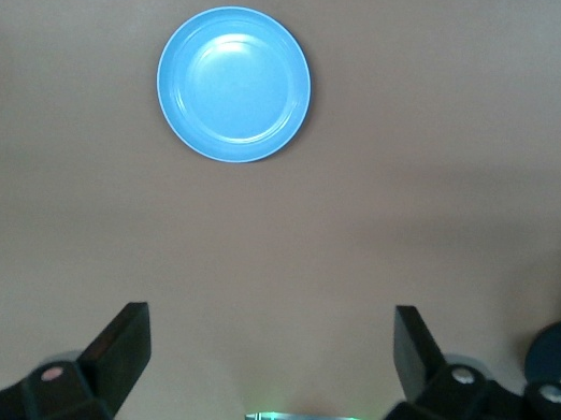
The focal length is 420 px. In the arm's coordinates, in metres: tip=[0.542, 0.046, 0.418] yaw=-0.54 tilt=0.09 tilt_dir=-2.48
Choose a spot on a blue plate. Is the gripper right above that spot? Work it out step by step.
Blue plate: pixel (232, 70)
Where the gripper would land: (302, 145)
Error right in the image ≈ -0.091 m
Error up in the image ≈ 0.103 m
Image right, in the arm's axes = (cos(yaw), sin(yaw)) = (cos(-0.54), sin(-0.54)) = (0.858, -0.514)
Image up, in the arm's axes = (-sin(yaw), cos(yaw)) = (0.514, 0.858)
Move = error right × image right + error up × image up = -0.091 × (0.858, -0.514) + 0.103 × (0.514, 0.858) = (-0.025, 0.135) m
Goal = tip + move = (0.542, 0.046) + (-0.025, 0.135) = (0.517, 0.181) m
Distance to move = √((-0.025)² + 0.135²) = 0.137 m
Lined up (within 0.02 m)? 0.137 ≥ 0.02, so no
